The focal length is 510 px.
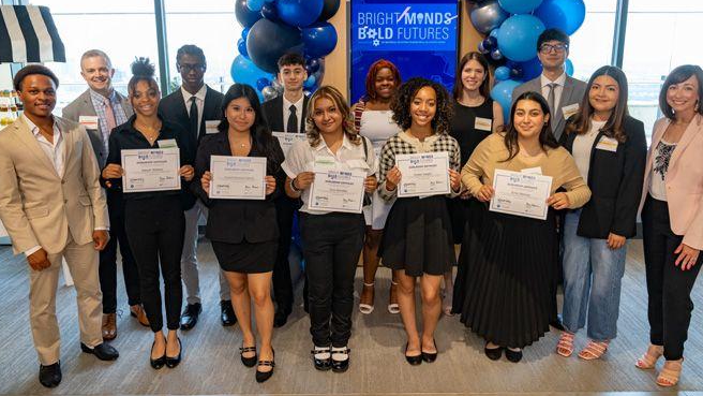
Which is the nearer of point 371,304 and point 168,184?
point 168,184

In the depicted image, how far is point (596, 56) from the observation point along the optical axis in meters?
5.63

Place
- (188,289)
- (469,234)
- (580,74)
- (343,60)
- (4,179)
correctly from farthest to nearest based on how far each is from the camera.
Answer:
(580,74), (343,60), (188,289), (469,234), (4,179)

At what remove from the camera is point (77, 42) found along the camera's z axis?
5.78 m

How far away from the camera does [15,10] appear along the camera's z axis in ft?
15.1

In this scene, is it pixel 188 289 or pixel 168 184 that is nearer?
pixel 168 184

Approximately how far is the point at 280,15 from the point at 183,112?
103cm

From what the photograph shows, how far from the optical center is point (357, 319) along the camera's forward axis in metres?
3.54

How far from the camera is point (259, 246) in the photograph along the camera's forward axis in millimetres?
2683

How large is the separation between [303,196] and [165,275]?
2.99 feet

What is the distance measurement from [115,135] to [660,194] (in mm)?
2882

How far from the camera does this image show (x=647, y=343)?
3212 millimetres

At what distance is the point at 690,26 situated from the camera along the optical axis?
5.72 m

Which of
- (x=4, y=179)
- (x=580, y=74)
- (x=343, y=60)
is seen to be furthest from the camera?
(x=580, y=74)

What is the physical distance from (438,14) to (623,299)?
106 inches

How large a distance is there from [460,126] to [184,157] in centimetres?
165

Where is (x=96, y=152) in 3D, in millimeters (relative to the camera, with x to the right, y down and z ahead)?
(-1572, -279, 3171)

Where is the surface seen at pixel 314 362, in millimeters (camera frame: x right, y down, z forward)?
(-212, 940, 2951)

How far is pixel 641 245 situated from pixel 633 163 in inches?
118

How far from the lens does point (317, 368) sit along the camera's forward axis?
9.50 feet

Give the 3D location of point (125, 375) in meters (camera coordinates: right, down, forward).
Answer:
(-1.27, 0.99, 2.90)

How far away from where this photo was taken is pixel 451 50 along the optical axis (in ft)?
14.2

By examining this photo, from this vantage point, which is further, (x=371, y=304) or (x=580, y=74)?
(x=580, y=74)
